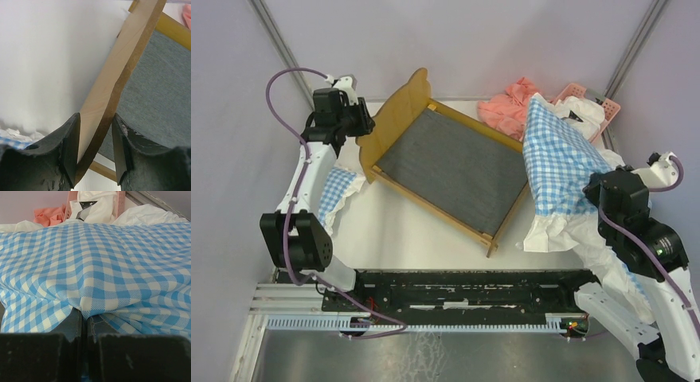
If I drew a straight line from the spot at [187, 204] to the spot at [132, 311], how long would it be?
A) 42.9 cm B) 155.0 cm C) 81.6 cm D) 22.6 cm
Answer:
A
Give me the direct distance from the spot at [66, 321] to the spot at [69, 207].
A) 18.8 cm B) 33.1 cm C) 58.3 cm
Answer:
C
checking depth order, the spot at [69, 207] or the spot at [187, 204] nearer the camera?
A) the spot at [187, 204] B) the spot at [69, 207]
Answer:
A
